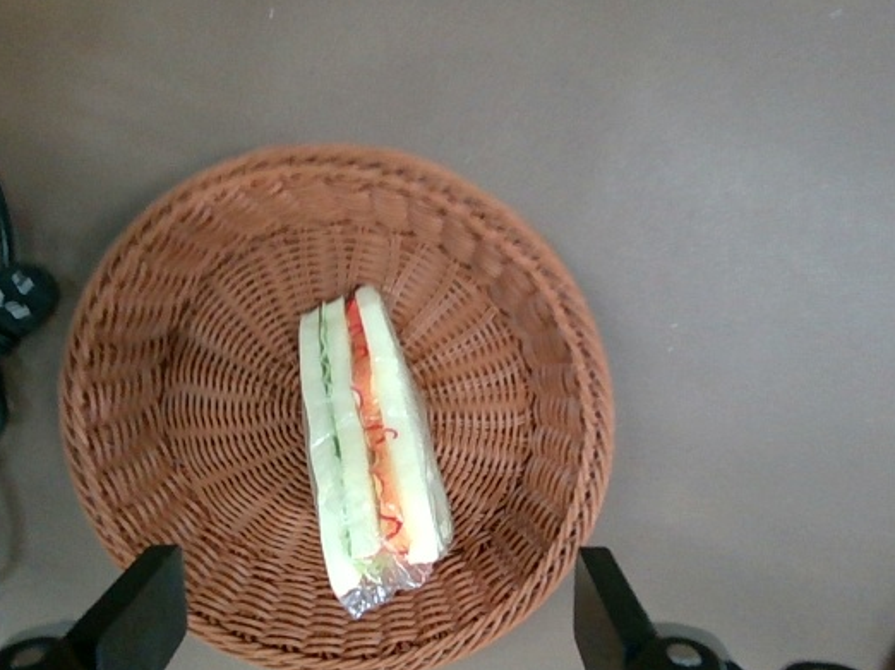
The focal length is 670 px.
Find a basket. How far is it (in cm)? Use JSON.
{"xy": [139, 439], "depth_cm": 38.4}
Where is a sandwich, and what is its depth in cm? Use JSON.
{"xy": [371, 449], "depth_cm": 30.4}
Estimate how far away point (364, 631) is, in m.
0.385
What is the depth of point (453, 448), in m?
0.383
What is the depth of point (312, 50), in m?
0.361
